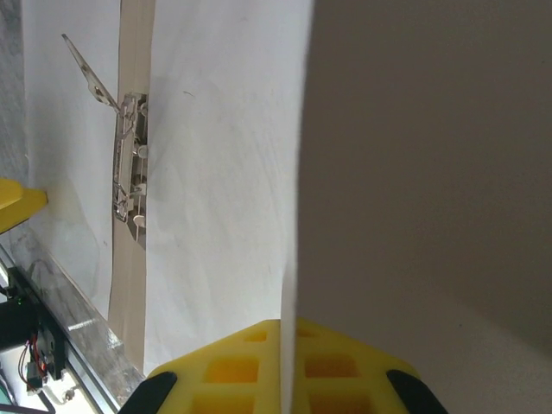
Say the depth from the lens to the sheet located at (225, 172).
~17.1 cm
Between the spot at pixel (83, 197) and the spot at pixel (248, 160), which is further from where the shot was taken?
The spot at pixel (83, 197)
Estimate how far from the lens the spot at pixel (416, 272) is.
~11.3 cm
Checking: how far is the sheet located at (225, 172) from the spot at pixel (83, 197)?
~19.3 cm
